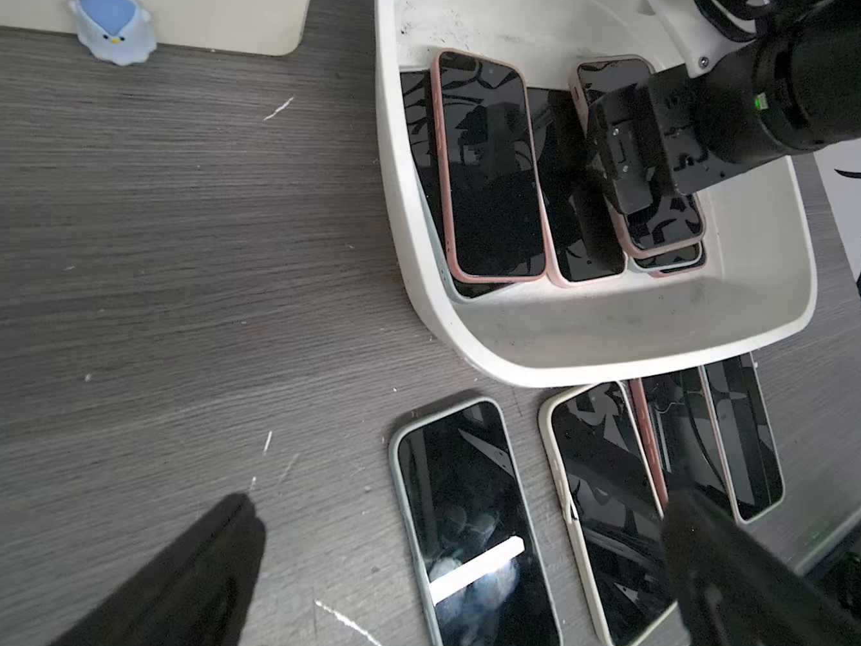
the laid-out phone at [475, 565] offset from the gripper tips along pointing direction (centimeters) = 8.5
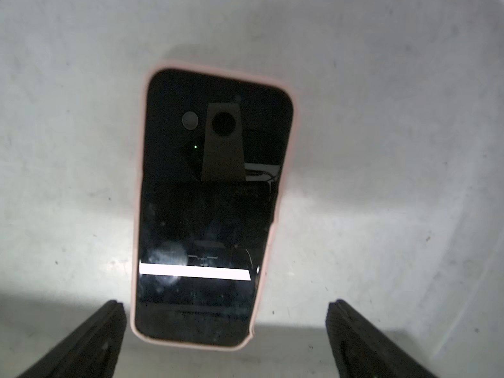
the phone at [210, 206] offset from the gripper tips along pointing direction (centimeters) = 3.7
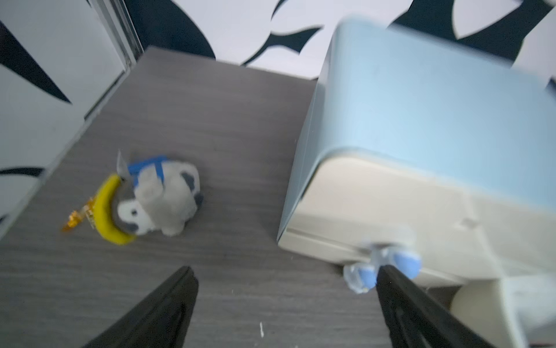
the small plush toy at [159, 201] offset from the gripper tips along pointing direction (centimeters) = 7.0
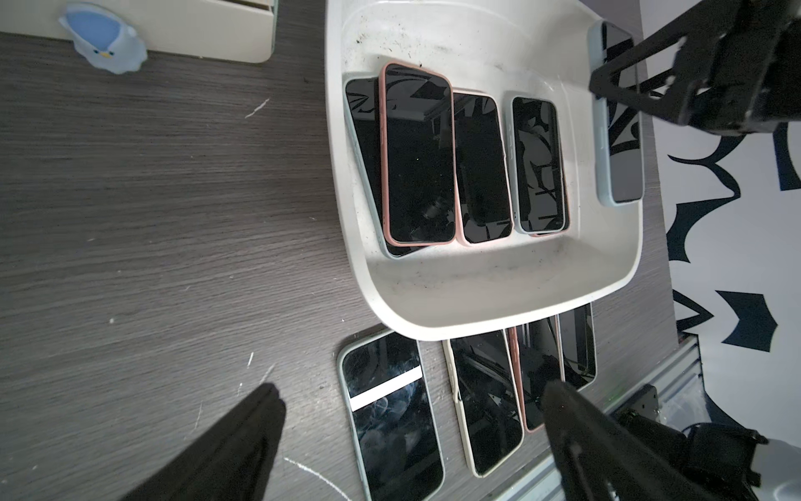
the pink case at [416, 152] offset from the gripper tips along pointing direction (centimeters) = 19.4
